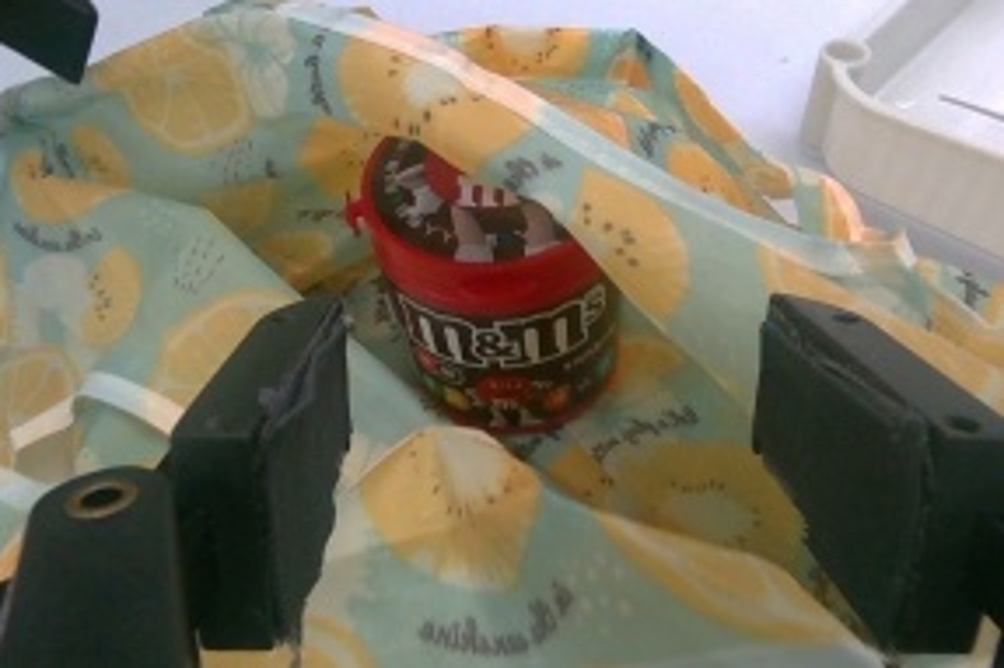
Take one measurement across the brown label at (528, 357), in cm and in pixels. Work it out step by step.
Real size ≈ 5.2 cm
Endpoints: (417, 363), (609, 353)
Size in the image = √((609 − 417)² + (363 − 353)²) = 192 px
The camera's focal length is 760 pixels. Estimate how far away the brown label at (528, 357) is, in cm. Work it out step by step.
Distance = focal length × real size / size in the image = 760 × 5.2 / 192 = 20.6 cm
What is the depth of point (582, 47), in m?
0.266
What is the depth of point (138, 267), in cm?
20.9
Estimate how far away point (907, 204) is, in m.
0.250
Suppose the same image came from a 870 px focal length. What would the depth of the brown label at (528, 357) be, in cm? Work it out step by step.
Distance = focal length × real size / size in the image = 870 × 5.2 / 192 = 23.6 cm
